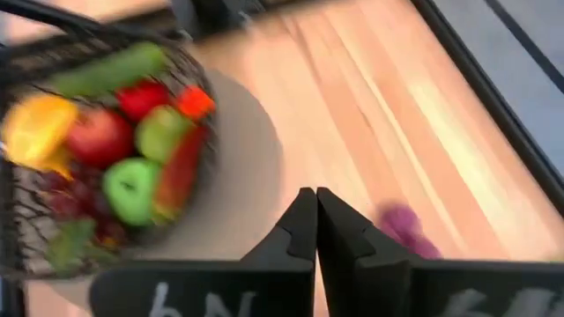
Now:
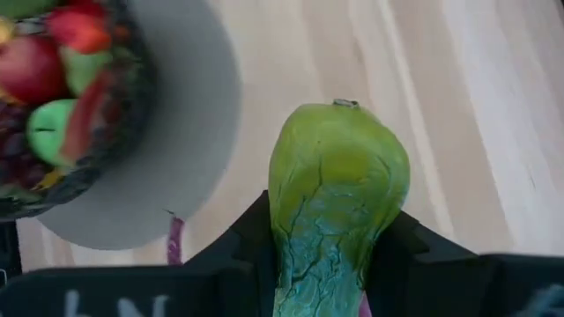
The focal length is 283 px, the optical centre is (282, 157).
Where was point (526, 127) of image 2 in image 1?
[473, 162]
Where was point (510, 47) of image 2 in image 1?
[450, 117]
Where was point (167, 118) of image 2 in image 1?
[217, 177]
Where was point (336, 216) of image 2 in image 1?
moved
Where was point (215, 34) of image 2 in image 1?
[254, 111]
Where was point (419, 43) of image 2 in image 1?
[400, 115]
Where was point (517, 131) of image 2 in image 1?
[470, 165]
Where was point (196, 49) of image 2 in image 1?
[239, 122]
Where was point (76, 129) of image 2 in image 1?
[171, 181]
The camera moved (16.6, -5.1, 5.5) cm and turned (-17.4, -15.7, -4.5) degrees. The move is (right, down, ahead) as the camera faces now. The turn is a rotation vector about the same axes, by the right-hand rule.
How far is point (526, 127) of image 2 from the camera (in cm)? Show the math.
Match in image 1: (473, 162)
Lens distortion: small
With the camera's turn undone = (473, 162) rotated by (17.4, 15.7, 4.5) degrees = (631, 86)
Shift in x = 631 - 526 = 105 px
Pixels from centre = 631 - 282 = 349 px
Depth = (focal length · move right - pixels from centre · move ahead) / shift = (283 · 16.6 - 349 · 5.5) / 105 = (4697.8 - 1919.5) / 105 = 2778.3 / 105 = 26.5 cm
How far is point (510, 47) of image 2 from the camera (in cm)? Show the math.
Match in image 1: (450, 117)
Lens distortion: small
With the camera's turn undone = (450, 117) rotated by (17.4, 15.7, 4.5) degrees = (616, 20)
Shift in x = 616 - 510 = 106 px
Pixels from centre = 616 - 282 = 334 px
Depth = (focal length · move right - pixels from centre · move ahead) / shift = (283 · 16.6 - 334 · 5.5) / 106 = (4697.8 - 1837) / 106 = 2860.8 / 106 = 27.0 cm
